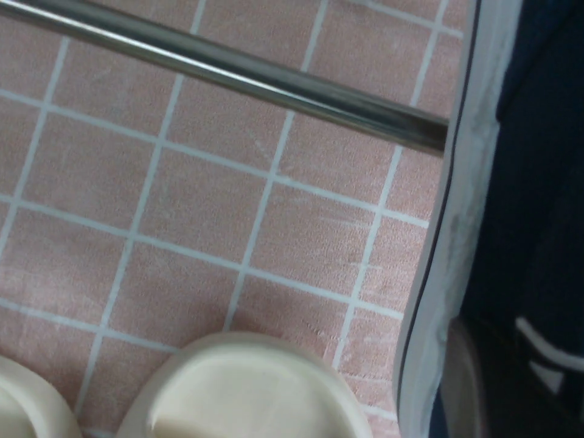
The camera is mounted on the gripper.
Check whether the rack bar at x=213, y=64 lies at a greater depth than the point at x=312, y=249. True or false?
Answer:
False.
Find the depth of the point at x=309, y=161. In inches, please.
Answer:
Approx. 9.1 in.
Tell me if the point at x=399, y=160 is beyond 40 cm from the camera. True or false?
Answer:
False.
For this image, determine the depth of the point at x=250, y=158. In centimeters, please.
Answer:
Approx. 23.0 cm.
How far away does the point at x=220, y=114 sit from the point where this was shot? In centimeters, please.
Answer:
Approx. 22.9 cm.
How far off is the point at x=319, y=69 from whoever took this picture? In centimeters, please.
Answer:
Approx. 23.3 cm.
